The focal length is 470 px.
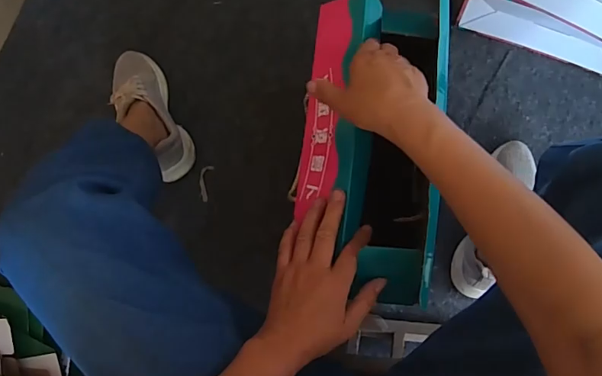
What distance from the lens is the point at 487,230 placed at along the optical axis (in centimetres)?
29.9

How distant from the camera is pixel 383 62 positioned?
394 millimetres

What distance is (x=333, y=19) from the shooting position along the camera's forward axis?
0.50m

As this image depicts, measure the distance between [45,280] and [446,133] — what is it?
33.5 cm

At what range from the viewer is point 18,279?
1.104 feet

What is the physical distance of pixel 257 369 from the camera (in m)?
0.38

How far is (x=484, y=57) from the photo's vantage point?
2.453 feet

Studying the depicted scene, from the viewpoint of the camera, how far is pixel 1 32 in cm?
85.7

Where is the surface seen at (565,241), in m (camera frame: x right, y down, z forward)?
(0.165, 0.034, 0.259)

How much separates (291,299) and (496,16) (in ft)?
1.92

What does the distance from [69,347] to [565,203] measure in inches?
17.62

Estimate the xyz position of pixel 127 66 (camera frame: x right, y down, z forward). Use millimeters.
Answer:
(-304, -212, 764)

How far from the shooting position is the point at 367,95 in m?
0.38

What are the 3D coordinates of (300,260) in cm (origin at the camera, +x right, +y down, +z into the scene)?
(0.0, 6.7, 43.1)

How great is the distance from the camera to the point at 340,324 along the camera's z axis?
40.8 cm
